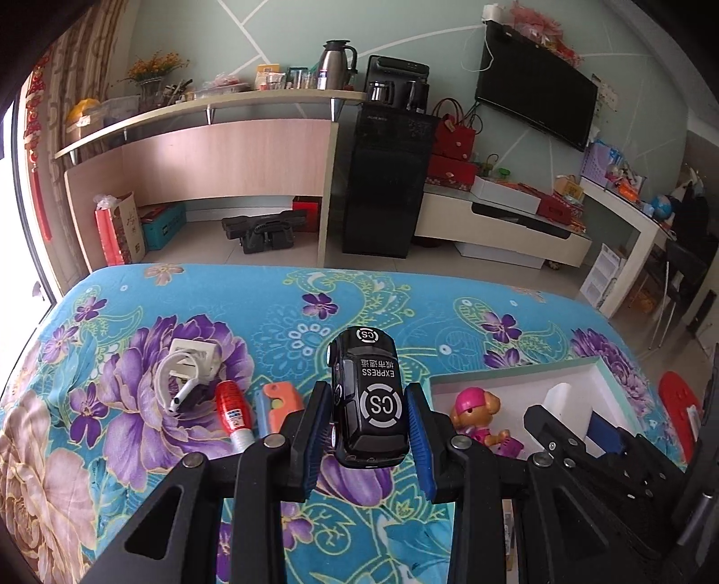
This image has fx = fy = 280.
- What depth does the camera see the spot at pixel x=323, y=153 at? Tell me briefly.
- The spot at pixel x=323, y=153 lies at roughly 44 inches from the camera.
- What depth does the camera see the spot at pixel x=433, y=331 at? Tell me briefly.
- The spot at pixel x=433, y=331 lies at roughly 13 inches from the camera.
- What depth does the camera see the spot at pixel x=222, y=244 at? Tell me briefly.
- The spot at pixel x=222, y=244 lies at roughly 48 inches from the camera.
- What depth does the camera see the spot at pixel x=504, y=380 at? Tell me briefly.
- The spot at pixel x=504, y=380 lies at roughly 11 inches from the camera.
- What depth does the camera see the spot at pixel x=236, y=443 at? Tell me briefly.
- The spot at pixel x=236, y=443 lies at roughly 7 inches from the camera.
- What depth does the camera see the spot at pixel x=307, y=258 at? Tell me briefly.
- The spot at pixel x=307, y=258 lies at roughly 47 inches from the camera.
